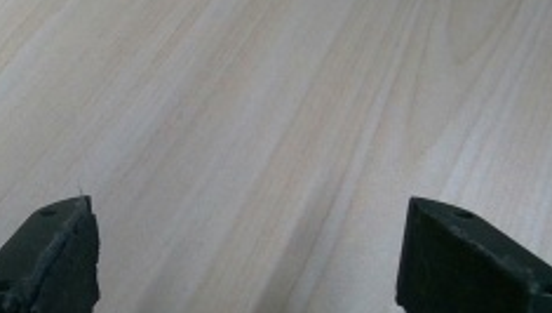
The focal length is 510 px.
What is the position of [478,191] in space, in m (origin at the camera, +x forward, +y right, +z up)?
(0.156, 0.058, -0.011)

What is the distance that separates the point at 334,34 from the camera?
0.569 feet

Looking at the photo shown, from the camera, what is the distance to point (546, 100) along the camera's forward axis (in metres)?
0.176

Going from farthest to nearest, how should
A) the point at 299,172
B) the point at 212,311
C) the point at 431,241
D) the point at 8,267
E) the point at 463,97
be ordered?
the point at 463,97, the point at 299,172, the point at 212,311, the point at 431,241, the point at 8,267

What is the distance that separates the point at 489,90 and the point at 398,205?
5.3 cm

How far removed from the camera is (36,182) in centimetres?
13.2

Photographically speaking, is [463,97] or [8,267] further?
[463,97]

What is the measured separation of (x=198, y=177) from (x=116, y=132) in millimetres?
27

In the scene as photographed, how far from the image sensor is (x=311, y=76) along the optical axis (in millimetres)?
164

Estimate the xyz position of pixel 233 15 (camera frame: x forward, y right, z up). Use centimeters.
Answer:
(17.0, -1.4, 4.5)

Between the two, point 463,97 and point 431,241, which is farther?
point 463,97

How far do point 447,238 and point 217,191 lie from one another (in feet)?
0.226

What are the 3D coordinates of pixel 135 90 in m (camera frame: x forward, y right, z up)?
(0.150, -0.042, 0.020)

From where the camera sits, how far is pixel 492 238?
0.085m

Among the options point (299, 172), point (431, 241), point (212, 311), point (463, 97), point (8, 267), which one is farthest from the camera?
point (463, 97)

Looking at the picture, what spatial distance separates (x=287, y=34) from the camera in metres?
0.170

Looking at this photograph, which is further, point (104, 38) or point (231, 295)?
point (104, 38)

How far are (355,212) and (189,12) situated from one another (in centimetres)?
8.3

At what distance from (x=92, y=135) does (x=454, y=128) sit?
108mm

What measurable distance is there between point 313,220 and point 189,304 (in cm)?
4.1

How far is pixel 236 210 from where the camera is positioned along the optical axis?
140mm

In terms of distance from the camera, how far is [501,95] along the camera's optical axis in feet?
0.571

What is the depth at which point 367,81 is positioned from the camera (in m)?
0.167
